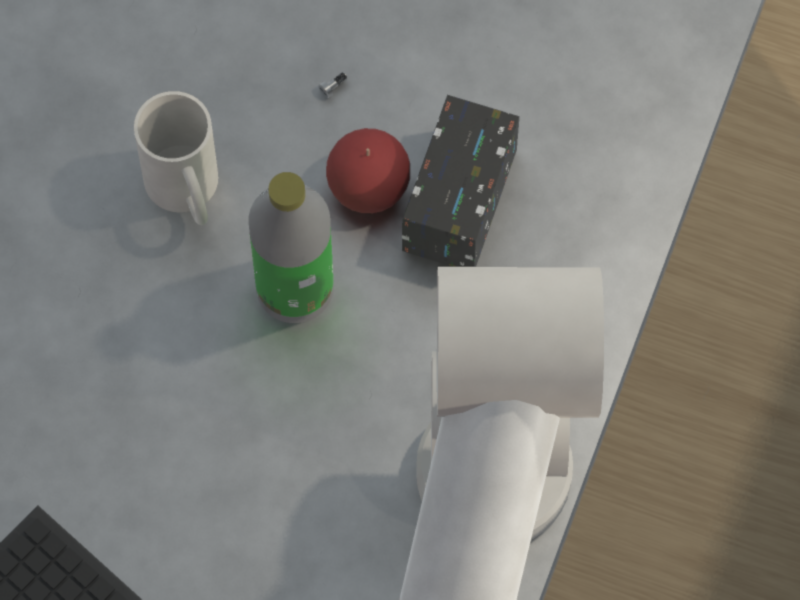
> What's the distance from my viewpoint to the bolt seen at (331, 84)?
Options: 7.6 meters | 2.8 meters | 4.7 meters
2.8 meters
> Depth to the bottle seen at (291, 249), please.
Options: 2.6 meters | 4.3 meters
2.6 meters
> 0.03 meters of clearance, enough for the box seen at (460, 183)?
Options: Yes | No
No
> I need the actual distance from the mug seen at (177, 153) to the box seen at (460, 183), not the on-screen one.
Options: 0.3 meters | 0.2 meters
0.3 meters
